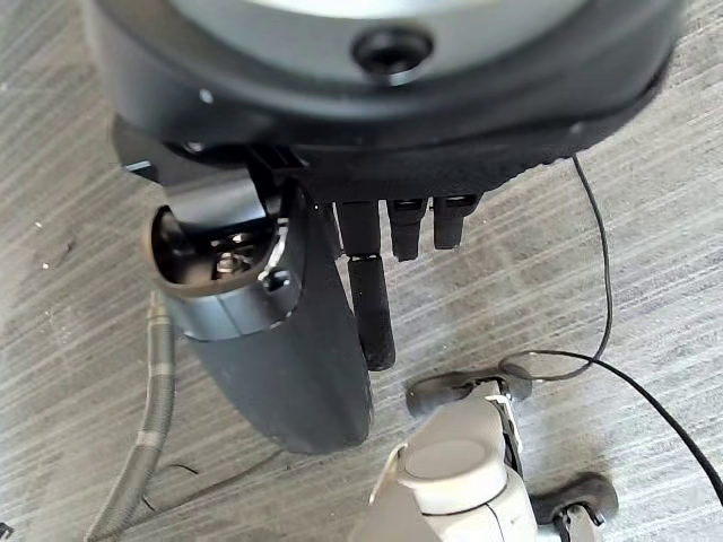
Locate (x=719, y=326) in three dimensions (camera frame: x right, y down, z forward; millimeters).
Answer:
(516, 62, 481)

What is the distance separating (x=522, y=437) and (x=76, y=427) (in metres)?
0.935

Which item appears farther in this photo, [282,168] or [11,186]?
[11,186]

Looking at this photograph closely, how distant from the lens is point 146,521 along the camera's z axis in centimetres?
70.4

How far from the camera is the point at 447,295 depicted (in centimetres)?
57.5

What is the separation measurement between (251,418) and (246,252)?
46mm

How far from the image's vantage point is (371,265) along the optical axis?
142mm

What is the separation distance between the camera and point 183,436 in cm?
68.8

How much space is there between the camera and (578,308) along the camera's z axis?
0.526 metres

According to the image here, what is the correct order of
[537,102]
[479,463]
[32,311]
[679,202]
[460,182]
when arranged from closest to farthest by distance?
[537,102] → [460,182] → [479,463] → [679,202] → [32,311]

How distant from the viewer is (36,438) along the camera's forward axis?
0.802m

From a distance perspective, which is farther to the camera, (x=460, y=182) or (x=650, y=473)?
(x=650, y=473)

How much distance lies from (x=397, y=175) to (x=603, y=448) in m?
0.643

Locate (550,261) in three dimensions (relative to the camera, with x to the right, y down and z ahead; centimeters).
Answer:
(30.2, -3.5, 53.8)

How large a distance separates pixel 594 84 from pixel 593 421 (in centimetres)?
62.3

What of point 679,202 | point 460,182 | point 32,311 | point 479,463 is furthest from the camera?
point 32,311

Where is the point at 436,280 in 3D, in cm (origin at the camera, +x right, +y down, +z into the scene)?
(13.2, -0.5, 58.2)

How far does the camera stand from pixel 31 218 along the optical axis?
2.839ft

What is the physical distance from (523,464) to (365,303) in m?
0.554

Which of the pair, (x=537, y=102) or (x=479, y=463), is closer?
(x=537, y=102)

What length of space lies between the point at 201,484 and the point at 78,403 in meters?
0.363

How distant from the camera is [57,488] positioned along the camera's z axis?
77.5 centimetres

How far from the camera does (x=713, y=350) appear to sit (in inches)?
19.00
